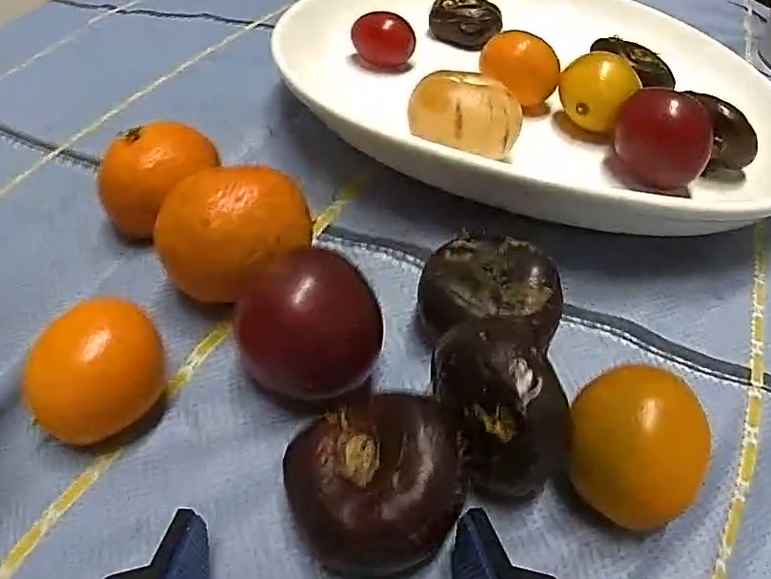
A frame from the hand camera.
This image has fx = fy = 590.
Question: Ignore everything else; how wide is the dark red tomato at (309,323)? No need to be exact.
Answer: 4 cm.

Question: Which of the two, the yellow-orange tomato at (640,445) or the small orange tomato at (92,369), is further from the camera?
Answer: The small orange tomato.

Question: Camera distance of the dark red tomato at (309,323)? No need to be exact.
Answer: 14 cm.

